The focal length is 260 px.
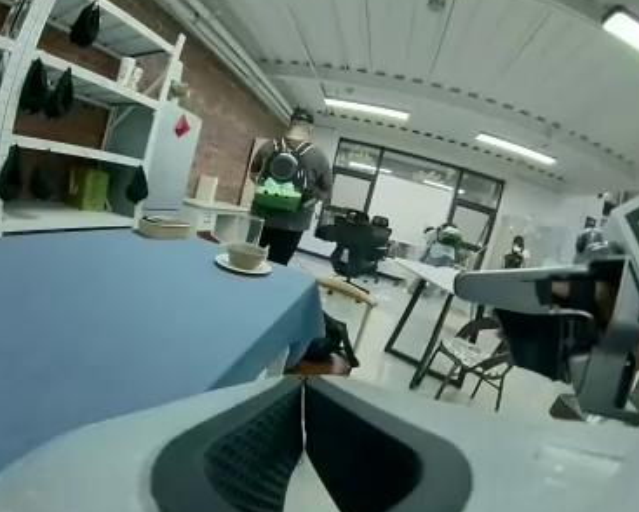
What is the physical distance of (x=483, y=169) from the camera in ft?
15.081

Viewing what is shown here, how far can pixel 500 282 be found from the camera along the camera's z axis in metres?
0.166

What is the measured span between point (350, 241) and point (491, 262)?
3363 mm

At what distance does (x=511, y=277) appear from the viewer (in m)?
0.162

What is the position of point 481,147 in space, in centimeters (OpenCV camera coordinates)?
(305.8, -201.2, 433.6)

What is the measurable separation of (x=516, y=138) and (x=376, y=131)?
8.407ft

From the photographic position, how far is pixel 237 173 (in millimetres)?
3961

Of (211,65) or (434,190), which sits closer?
(211,65)

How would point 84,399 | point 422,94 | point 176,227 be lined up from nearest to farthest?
point 84,399 < point 176,227 < point 422,94

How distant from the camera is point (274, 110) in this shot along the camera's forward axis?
424.0 centimetres

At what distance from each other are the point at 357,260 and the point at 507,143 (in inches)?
101.51

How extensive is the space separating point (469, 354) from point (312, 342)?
3.449 ft

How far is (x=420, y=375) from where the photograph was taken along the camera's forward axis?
1679 mm

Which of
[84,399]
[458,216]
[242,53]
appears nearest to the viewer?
[84,399]

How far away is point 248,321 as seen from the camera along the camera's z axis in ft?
1.341

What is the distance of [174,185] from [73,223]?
3.083 feet

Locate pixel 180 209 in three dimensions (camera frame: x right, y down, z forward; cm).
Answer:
(-123.8, -41.1, 214.0)

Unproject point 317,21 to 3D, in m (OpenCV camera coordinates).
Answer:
(0.019, -2.445, 2.192)

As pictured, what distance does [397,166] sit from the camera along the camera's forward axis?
16.435ft

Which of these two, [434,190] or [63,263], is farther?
[434,190]

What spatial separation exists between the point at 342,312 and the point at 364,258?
2.215 feet

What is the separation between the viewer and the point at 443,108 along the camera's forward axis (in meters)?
3.424

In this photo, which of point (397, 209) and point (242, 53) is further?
point (397, 209)
